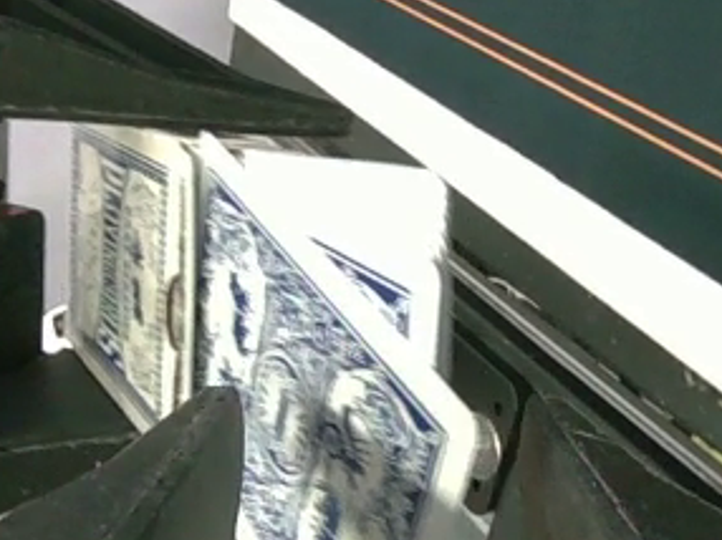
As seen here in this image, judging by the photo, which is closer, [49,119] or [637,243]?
[49,119]

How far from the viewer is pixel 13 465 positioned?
210 mm

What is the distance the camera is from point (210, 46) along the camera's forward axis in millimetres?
689

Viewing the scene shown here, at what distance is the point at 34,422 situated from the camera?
21.9 cm

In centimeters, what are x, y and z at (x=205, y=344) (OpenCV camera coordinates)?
(-2.8, 1.4, 18.2)

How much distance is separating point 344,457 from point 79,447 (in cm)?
9.5

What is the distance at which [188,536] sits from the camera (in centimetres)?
11.1

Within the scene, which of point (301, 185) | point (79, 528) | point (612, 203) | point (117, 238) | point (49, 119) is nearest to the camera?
point (79, 528)

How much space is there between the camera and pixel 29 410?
0.732 feet

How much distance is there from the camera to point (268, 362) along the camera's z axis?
0.524 feet

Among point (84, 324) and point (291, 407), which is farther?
point (84, 324)

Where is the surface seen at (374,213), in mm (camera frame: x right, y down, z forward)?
(2, -8, 135)

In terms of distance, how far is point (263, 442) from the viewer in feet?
0.54

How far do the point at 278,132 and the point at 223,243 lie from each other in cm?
4.7

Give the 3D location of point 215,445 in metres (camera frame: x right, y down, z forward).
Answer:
(-0.018, 0.022, 0.128)

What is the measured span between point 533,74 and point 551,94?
0.044ft

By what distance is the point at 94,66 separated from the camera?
0.19 m

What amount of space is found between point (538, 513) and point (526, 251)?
284mm

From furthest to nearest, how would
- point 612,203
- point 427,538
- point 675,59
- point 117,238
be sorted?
point 612,203, point 675,59, point 117,238, point 427,538

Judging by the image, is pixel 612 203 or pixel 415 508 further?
pixel 612 203

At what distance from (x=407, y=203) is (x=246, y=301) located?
0.04 meters

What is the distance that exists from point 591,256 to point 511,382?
0.220ft

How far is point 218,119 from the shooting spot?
20.4 cm
